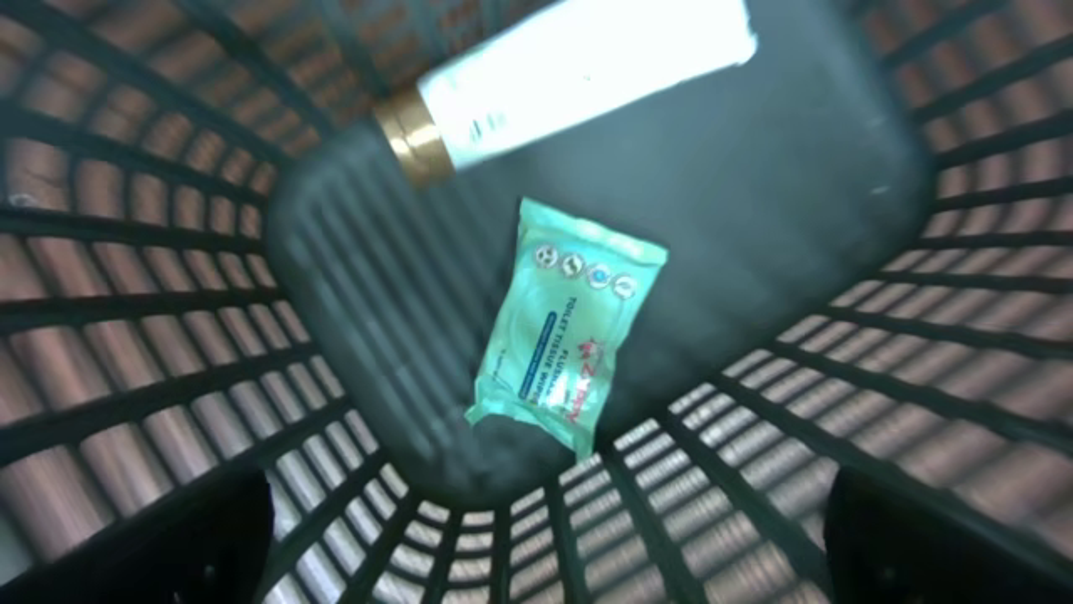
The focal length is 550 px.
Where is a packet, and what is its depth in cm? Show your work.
Position in the image: (587, 267)
Opposite edges: (527, 422), (596, 224)
Span in pixels = sqrt((596 - 527)**2 + (422 - 224)**2) = 210 px
Real span ~ 11.8 cm
Depth = focal length * real span / span in pixels = 550 * 11.8 / 210 = 30.9 cm
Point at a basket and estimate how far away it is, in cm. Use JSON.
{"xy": [188, 376], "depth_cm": 20.2}
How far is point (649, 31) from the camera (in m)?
0.294
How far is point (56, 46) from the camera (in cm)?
17.0
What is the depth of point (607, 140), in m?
0.326
